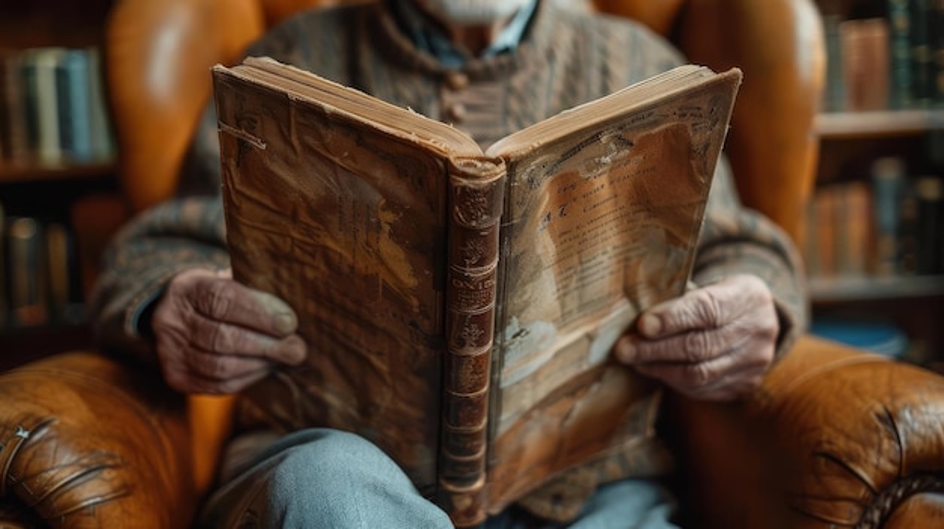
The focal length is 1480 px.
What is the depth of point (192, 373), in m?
1.693
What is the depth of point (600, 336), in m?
1.641
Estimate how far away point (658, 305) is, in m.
1.657
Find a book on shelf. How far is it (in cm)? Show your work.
Pixel: (42, 103)
Opposite edges: (39, 48), (47, 163)
Span in pixels = √((47 - 39)² + (163 - 48)²) = 115 px
Physical span ≈ 21.0 cm
Depth = focal length × physical span / span in pixels = 1480 × 21.0 / 115 = 270.3 cm
